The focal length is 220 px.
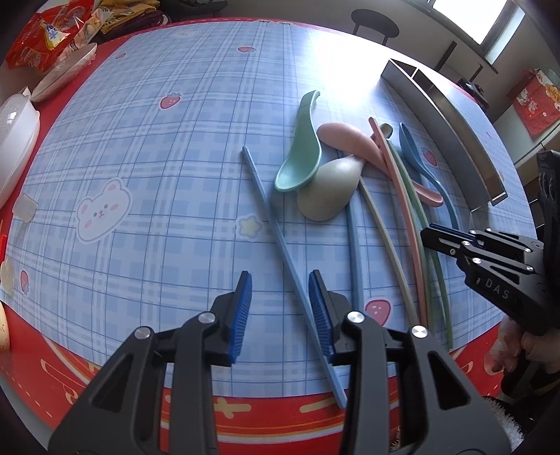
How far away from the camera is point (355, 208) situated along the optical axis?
17.7 cm

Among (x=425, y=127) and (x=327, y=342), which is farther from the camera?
(x=425, y=127)

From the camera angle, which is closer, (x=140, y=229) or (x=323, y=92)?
(x=140, y=229)

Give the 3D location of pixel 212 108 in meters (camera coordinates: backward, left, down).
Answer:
(-0.195, 0.070, -0.122)

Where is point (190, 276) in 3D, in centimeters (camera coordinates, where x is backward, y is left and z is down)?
(-13.9, 6.2, 3.6)

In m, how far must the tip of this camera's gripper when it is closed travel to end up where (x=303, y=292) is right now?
0.025

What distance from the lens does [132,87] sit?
0.655 ft

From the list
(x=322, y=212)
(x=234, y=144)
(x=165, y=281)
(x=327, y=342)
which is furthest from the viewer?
(x=234, y=144)

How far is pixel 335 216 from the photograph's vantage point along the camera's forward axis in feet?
0.560

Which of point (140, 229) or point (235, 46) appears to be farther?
point (235, 46)

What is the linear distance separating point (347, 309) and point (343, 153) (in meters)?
0.154

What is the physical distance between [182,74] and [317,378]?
14.25 inches

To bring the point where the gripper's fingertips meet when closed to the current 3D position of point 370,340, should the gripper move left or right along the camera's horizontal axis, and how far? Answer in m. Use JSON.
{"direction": "right", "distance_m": 0.032}

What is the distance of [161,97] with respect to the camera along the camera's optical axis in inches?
7.70

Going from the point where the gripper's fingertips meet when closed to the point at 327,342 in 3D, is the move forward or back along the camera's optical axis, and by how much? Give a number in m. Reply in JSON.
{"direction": "back", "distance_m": 0.060}

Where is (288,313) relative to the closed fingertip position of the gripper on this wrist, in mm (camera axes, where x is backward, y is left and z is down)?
(-10, -6, 26)

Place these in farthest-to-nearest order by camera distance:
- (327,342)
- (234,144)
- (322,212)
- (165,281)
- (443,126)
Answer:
1. (443,126)
2. (234,144)
3. (322,212)
4. (165,281)
5. (327,342)

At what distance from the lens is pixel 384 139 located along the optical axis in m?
0.189

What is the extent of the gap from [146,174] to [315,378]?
0.214 metres

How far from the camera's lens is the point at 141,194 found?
0.154m

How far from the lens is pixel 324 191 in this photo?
16.0 centimetres

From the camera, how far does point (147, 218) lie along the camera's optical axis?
0.148 m

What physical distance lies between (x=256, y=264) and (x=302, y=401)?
0.111 m

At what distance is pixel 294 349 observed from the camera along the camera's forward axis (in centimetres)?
13.2

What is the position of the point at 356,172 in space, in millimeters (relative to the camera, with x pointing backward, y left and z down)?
(-174, -66, -46)

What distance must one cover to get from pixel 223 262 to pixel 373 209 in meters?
0.130

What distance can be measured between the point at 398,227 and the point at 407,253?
0.025 m
